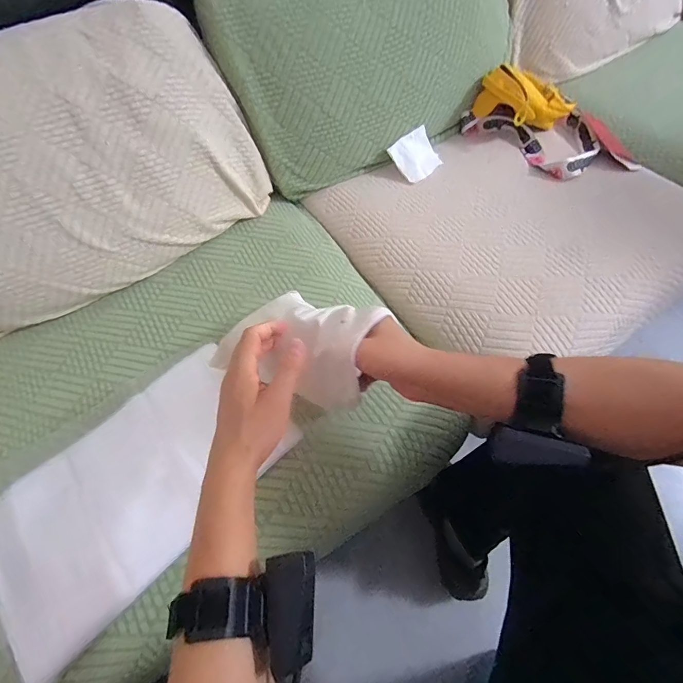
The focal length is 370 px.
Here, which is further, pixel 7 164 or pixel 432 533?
pixel 432 533

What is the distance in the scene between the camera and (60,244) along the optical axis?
1.751 ft

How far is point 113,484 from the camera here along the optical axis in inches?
17.58

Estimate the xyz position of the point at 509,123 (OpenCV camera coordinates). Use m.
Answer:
(0.347, -0.451, 0.768)

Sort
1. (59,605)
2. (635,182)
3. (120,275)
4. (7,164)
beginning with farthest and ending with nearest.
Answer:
(635,182) > (120,275) > (7,164) > (59,605)

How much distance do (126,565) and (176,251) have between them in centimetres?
45.8

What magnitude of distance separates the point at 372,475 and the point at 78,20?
0.74m

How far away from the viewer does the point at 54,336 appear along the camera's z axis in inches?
23.13

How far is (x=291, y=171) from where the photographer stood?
2.262 ft

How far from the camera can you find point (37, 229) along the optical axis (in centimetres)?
51.4

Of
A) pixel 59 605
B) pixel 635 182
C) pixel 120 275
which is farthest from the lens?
pixel 635 182

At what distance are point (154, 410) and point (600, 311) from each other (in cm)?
65.5

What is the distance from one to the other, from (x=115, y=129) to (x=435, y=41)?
0.57 m

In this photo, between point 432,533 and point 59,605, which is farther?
point 432,533

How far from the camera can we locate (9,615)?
1.259 feet

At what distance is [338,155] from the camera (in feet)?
2.27

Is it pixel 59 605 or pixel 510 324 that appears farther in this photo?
pixel 510 324

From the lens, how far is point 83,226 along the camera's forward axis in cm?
54.0

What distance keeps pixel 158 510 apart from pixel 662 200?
1040 millimetres

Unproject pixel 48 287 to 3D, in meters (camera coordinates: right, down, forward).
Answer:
(-0.439, -0.081, 0.556)

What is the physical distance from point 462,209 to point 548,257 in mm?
173

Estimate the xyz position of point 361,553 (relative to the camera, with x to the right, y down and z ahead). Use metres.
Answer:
(0.044, 0.460, 0.805)

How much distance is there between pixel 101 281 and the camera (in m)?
0.58
